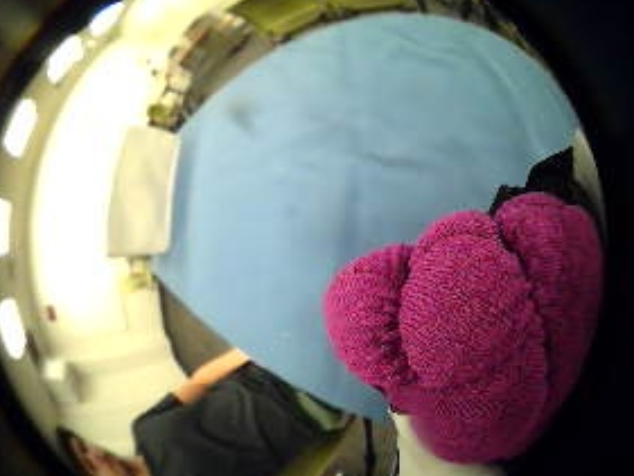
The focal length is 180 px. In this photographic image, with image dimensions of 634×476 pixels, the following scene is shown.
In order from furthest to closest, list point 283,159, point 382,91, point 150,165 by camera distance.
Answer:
1. point 150,165
2. point 283,159
3. point 382,91

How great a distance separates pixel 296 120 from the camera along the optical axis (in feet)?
0.534

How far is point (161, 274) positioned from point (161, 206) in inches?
6.86

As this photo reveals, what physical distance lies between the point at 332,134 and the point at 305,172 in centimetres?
4.3

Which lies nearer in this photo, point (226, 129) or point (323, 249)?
point (323, 249)

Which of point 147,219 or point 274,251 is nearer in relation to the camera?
point 274,251

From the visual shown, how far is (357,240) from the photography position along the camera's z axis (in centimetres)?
13.3

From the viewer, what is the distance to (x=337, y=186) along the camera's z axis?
5.59 inches

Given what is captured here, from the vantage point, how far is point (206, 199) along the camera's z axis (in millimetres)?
231

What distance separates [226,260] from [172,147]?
1.240 feet

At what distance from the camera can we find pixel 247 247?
0.184 meters

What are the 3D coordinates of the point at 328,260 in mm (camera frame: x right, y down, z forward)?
(9, 18, 142)

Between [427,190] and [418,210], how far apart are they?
0.015 meters

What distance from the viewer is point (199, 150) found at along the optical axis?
258 millimetres

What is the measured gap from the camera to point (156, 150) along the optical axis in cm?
27.2

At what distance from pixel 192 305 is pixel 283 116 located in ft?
1.043

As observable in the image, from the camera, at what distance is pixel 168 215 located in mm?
308

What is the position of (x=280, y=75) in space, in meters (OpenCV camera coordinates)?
(-0.034, -0.224, 0.178)

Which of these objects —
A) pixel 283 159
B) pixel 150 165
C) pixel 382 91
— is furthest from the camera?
pixel 150 165

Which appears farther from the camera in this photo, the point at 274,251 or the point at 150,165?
the point at 150,165

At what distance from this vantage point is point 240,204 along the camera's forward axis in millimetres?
193

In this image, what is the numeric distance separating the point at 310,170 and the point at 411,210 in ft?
0.298

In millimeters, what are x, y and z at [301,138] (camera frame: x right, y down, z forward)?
(-12, -99, 159)
